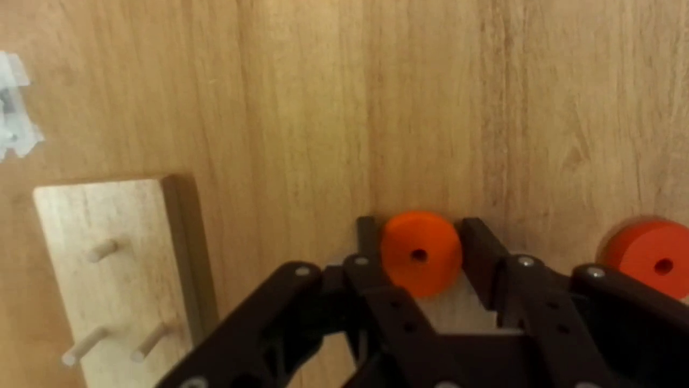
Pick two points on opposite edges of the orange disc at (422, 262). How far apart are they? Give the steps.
Physical span ~ 3.6 cm
Endpoints: (416, 210), (426, 297)
Span in the image = sqrt((426 - 416)**2 + (297 - 210)**2) = 88 px
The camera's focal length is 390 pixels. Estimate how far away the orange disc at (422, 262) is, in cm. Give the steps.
Depth = focal length * physical span / span in the image = 390 * 3.6 / 88 = 16.0 cm
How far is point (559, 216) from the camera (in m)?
0.167
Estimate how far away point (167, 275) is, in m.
0.167
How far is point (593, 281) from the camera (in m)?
0.114
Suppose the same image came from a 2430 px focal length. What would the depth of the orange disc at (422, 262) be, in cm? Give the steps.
Depth = focal length * physical span / span in the image = 2430 * 3.6 / 88 = 99.4 cm
